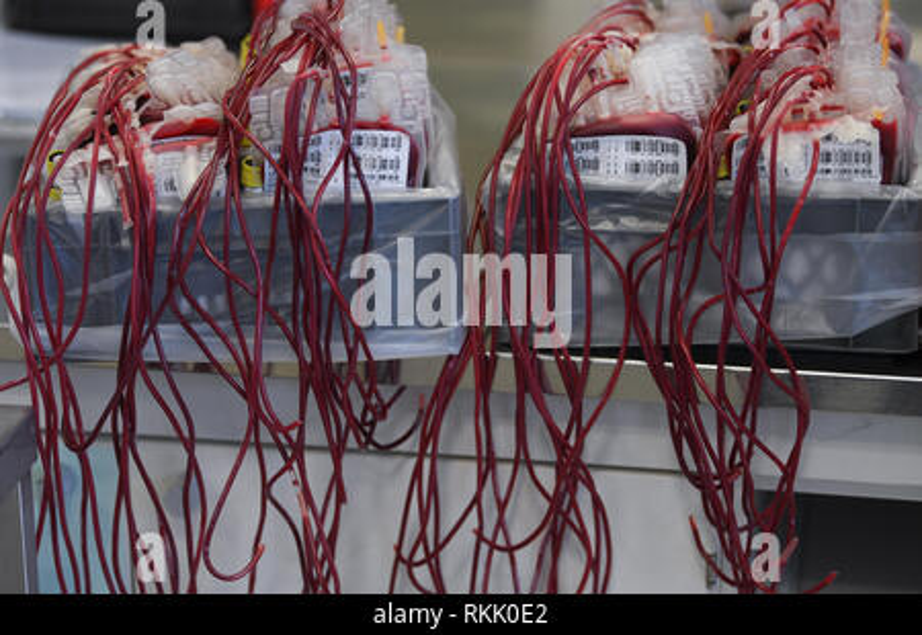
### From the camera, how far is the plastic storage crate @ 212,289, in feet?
4.3

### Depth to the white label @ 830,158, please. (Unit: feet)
4.1

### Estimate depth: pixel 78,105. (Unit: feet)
4.5

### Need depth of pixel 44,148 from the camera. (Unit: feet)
4.3

